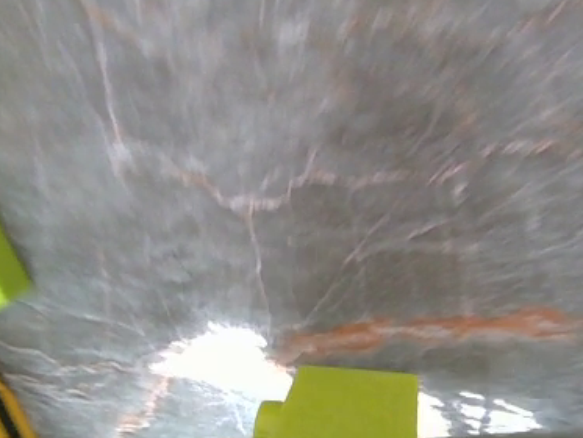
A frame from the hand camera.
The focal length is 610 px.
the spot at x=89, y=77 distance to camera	12 cm.
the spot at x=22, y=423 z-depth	13 cm.
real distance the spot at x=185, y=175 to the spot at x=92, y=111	2 cm.
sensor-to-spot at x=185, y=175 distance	12 cm.
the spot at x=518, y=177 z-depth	10 cm.
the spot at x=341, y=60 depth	11 cm.
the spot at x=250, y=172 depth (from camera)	11 cm.
